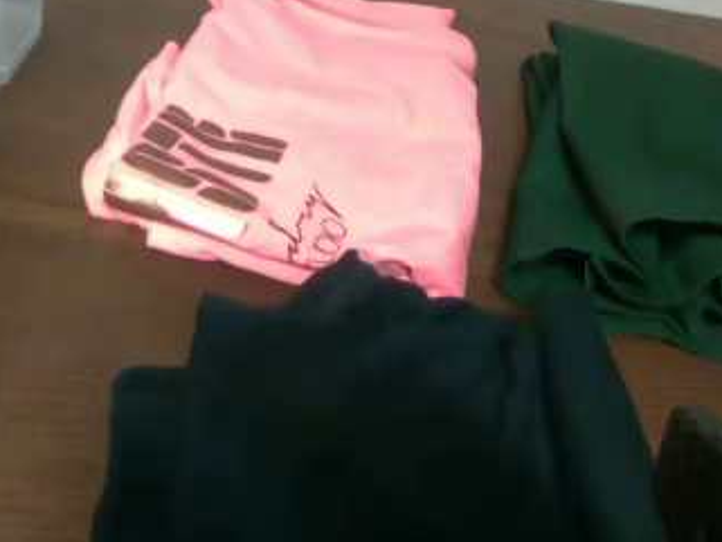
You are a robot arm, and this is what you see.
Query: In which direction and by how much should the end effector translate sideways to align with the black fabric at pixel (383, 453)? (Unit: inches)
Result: right by 1 in
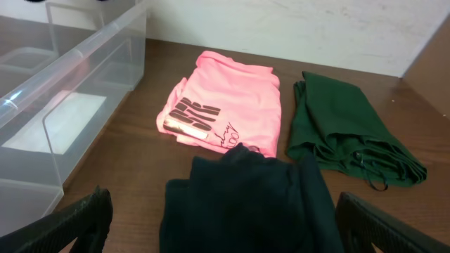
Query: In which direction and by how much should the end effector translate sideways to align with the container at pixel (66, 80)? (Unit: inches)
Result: left by 5 in
